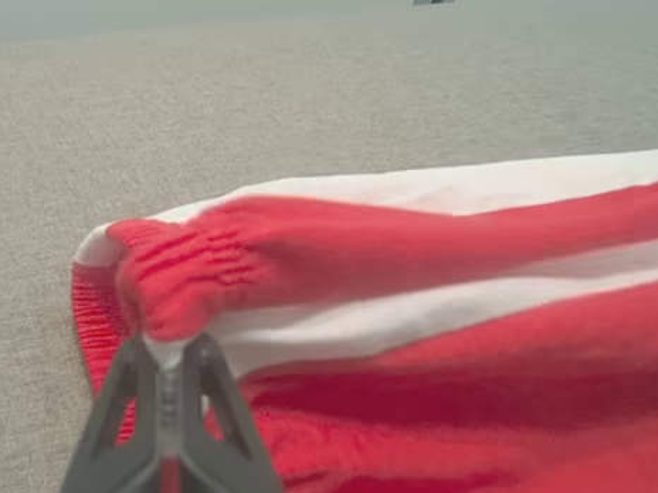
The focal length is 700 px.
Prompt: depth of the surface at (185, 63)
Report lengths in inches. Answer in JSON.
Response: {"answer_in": 15.1}

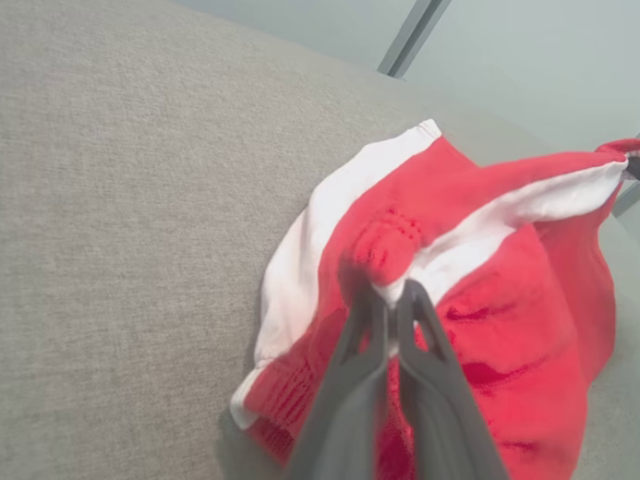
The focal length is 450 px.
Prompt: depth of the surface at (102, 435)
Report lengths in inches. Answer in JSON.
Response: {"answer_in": 5.5}

